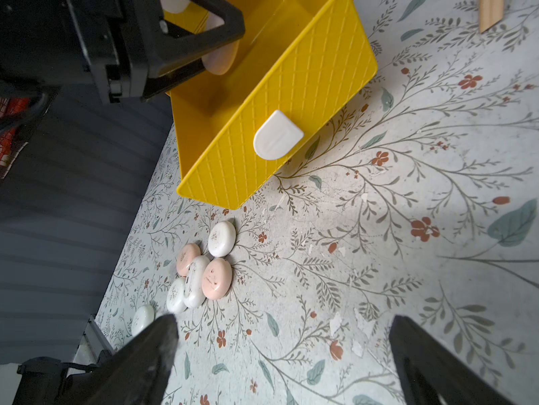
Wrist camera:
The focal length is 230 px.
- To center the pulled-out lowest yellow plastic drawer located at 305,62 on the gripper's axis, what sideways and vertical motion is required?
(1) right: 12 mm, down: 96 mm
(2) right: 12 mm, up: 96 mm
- (2)
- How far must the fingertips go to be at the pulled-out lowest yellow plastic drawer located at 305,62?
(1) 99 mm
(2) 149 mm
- (2)
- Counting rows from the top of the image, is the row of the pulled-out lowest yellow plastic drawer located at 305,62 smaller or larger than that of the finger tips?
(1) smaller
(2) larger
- (1)
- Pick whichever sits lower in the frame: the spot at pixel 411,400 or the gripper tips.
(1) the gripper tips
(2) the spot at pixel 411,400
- (2)
